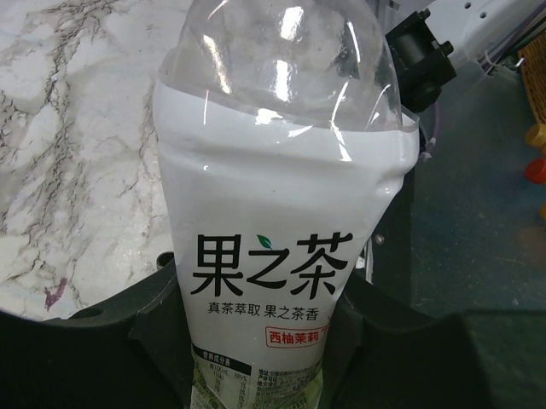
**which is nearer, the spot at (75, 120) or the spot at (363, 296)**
the spot at (363, 296)

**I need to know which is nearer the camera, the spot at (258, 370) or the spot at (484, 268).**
the spot at (258, 370)

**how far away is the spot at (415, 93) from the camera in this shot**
37.2cm

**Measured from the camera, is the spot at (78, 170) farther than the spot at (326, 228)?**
yes

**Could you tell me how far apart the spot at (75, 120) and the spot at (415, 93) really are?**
36.8cm

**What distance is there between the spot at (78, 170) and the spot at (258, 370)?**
30.8cm

